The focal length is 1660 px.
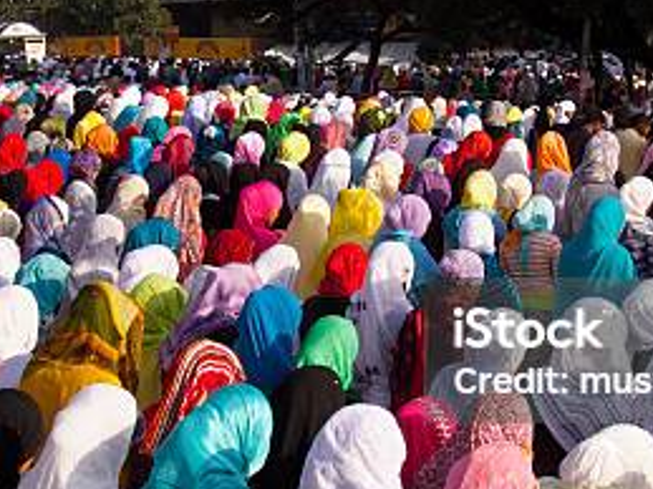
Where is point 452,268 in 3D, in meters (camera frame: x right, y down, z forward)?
(0.51, 0.10, 6.77)

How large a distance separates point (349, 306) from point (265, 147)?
5.84 metres

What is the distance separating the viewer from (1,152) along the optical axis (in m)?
12.0

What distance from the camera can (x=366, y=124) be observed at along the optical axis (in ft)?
46.6

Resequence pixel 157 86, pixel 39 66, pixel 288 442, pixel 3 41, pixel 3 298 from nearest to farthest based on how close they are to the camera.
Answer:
pixel 288 442 → pixel 3 298 → pixel 157 86 → pixel 39 66 → pixel 3 41

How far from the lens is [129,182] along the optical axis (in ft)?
32.6

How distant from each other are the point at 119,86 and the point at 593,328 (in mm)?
13506

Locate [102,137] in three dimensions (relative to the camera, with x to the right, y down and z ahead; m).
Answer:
(-1.80, -0.86, 13.26)

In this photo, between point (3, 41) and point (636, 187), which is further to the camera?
point (3, 41)

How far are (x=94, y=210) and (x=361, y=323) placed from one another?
3.90 m

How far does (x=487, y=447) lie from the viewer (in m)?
4.09

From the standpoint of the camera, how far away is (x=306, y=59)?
1253 inches

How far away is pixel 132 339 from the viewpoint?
5.81 metres

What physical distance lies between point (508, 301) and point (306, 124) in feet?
22.5

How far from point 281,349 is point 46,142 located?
7.82 meters

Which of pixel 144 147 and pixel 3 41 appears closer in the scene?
pixel 144 147

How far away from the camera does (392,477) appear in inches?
158

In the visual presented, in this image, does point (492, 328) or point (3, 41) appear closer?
point (492, 328)

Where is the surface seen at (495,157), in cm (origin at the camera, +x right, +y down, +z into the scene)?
(118, -61, 1167)

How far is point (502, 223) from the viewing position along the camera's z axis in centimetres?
926

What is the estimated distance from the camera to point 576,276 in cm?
766

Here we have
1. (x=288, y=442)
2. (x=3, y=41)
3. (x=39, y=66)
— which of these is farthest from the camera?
(x=3, y=41)

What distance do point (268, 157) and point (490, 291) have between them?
16.7 feet
